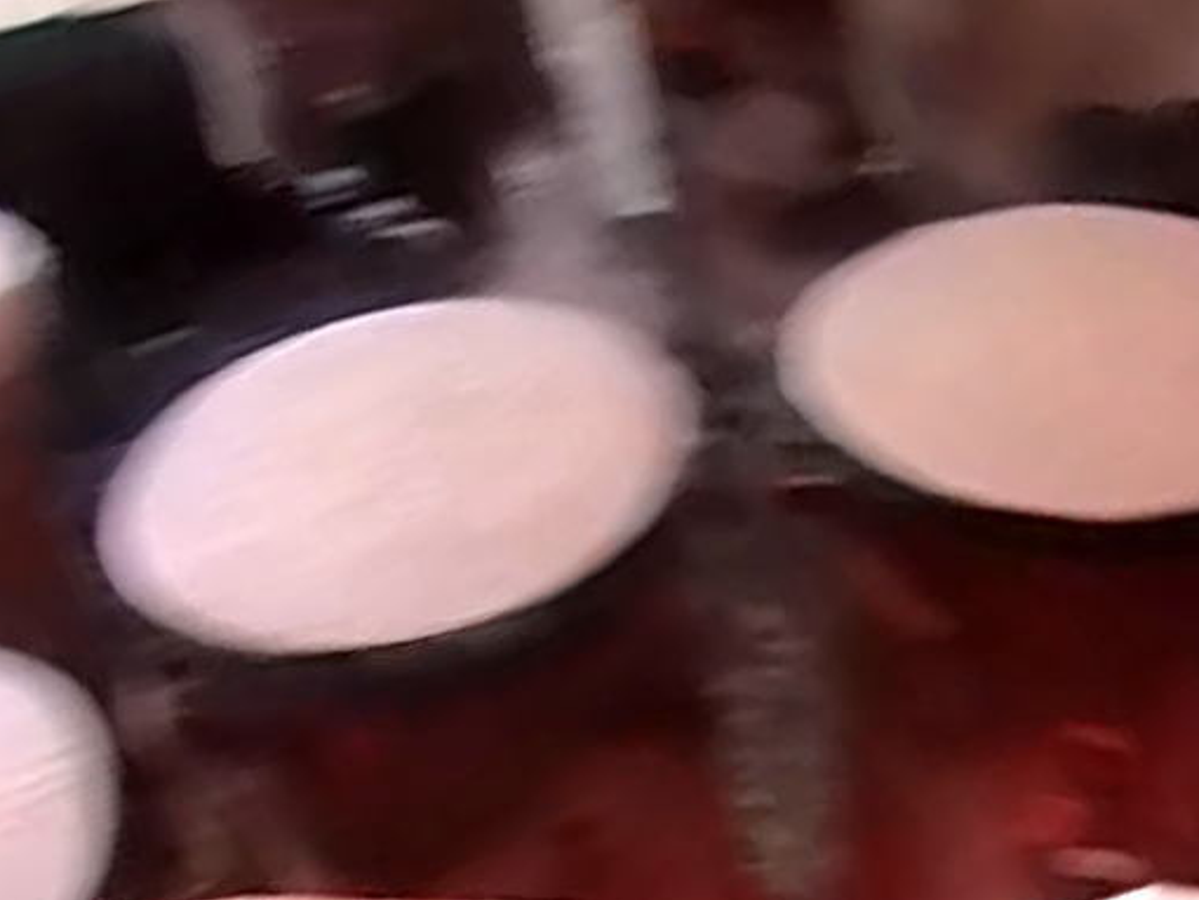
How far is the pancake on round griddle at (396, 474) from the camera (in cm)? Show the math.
Edges: (97, 538), (699, 417)
Actual size ≈ 41.9 cm
Size in the image = √((699 - 97)² + (538 - 417)²) = 614 px
Focal length ≈ 1540 px
Depth = focal length · actual size / size in the image = 1540 · 41.9 / 614 = 105.1 cm
